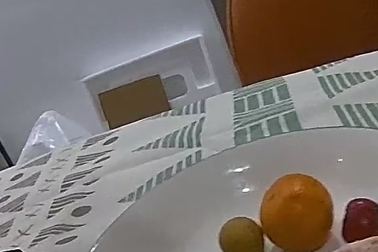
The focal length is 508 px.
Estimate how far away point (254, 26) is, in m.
0.675
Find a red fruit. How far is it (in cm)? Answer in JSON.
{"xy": [363, 220], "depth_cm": 24.8}
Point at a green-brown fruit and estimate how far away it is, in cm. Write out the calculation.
Location: (241, 239)
Edge pixels: (218, 239), (264, 239)
Size in pixels = 264 - 218 = 46 px
Actual size: about 2.5 cm
Distance from the camera = focal length * actual size / size in pixels = 508 * 2.5 / 46 = 27.6 cm
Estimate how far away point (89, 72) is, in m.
1.785
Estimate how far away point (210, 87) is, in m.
1.762
